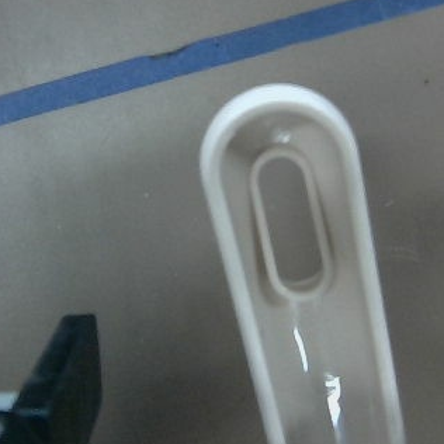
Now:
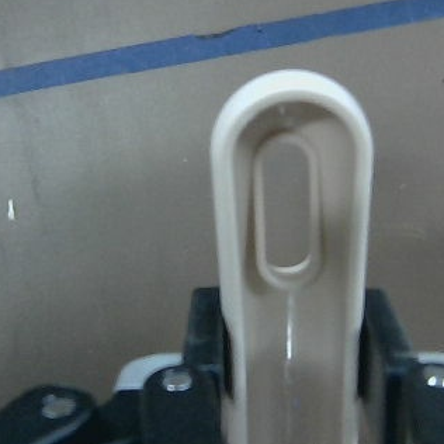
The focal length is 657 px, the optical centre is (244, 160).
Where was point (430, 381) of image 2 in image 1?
on the gripper
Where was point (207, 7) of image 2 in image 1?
[156, 24]
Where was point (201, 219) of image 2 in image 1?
[170, 259]
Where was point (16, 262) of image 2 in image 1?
out of view
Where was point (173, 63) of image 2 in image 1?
[124, 89]
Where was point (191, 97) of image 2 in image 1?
[148, 124]
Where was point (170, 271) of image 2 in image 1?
[141, 319]
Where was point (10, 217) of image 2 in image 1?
out of view
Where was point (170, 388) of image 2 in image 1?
on the gripper
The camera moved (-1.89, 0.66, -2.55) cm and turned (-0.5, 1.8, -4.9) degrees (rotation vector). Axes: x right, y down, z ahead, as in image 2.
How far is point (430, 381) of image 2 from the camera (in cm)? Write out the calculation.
Same point in image 1: it moves with the camera, so can't triangulate
Depth by eye ≈ 10.9 cm
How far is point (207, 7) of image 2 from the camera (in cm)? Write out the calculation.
Same point in image 1: (156, 24)
Lens distortion: small
With the camera's turn undone = (156, 24) rotated by (0.5, -1.8, 4.9) degrees = (147, 9)
Parallax in x = 147 - 207 = -60 px
Pixels from centre = 147 - 244 = -97 px
Depth = (focal length · move right - pixels from centre · move ahead) / parallax = (657 · (-1.89) - (-97) · (-2.55)) / (-60) = (-1241.73 - 247.35) / (-60) = -1489.08 / (-60) = 24.8 cm
